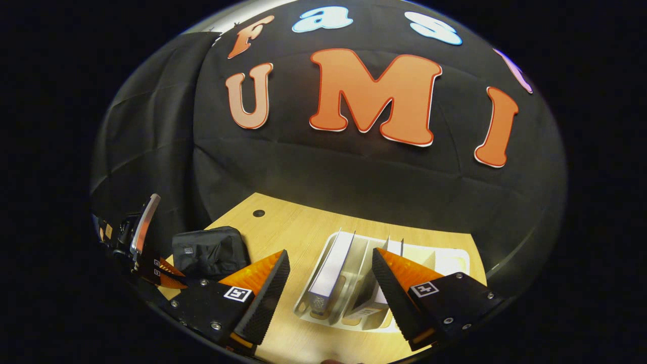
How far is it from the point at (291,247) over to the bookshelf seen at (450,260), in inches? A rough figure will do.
Around 18 in.

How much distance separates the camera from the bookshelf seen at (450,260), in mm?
The bookshelf seen at (450,260) sits about 234 mm away.

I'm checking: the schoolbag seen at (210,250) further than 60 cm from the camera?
Nope.

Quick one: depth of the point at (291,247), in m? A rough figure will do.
The depth is 0.49 m.

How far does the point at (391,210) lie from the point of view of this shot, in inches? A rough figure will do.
It's 22 in away.

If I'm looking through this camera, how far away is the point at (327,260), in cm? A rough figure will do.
Roughly 22 cm from the viewpoint.

